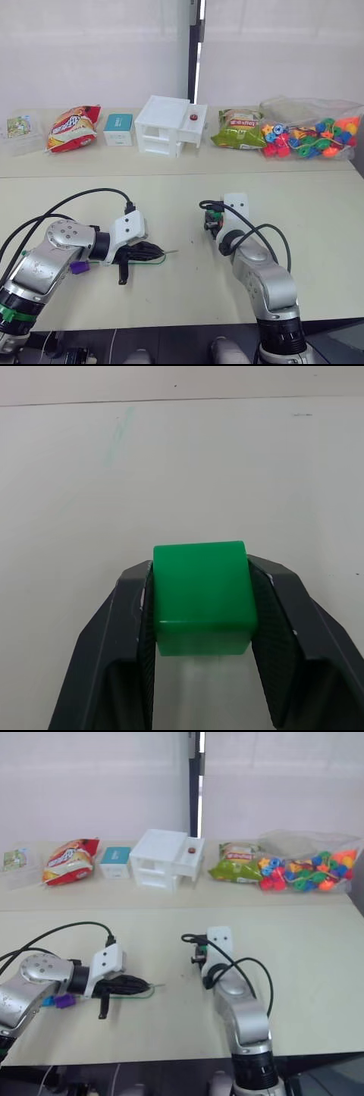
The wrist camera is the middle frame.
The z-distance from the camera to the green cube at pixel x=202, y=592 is 8.1 cm.
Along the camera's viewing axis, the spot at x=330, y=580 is 10.8 cm out.
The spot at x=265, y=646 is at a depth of 7.3 cm.
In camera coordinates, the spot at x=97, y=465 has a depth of 15.1 cm.
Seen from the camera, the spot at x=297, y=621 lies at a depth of 6.2 cm.
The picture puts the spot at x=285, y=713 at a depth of 6.6 cm.
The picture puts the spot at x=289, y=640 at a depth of 6.1 cm.
